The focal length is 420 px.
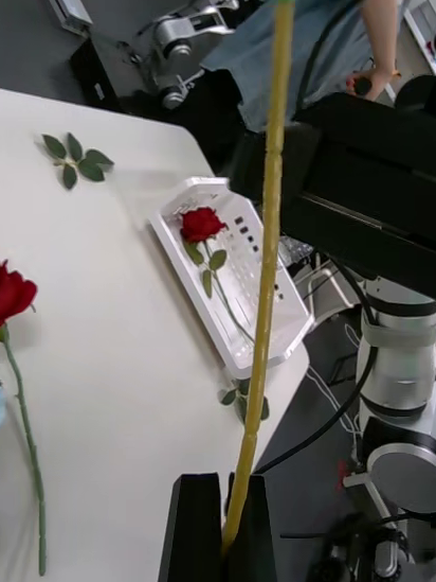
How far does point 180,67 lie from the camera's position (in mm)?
2150

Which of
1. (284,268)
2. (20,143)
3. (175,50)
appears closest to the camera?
(20,143)

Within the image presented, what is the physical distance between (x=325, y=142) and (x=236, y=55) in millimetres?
1286

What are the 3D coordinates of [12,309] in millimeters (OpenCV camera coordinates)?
(-202, 18, 411)

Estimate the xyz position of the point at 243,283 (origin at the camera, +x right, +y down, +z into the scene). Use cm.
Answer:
(6.1, -1.8, 97.4)

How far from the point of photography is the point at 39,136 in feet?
2.10

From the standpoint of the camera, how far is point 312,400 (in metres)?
2.84

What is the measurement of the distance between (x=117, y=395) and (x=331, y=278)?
1.49 meters

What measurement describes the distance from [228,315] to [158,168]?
357 millimetres

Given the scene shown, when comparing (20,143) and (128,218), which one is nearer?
(20,143)

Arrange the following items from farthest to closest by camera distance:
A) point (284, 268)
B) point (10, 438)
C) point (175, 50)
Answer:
point (175, 50) → point (284, 268) → point (10, 438)

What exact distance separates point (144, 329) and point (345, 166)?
1.742 ft

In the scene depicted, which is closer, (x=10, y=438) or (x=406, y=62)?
(x=10, y=438)

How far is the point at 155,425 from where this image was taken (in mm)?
588

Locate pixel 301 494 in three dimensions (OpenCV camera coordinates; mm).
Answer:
(451, 1103, 2262)

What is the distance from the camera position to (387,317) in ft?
1.19

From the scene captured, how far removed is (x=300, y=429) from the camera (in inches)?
100.60

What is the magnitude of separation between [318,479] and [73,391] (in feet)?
7.66

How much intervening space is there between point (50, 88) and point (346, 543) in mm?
2737

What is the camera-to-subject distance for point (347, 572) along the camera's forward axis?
191.1 cm

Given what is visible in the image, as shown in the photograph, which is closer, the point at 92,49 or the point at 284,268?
the point at 284,268

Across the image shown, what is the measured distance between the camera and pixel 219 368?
0.78 m

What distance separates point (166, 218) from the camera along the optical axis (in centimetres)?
80.5
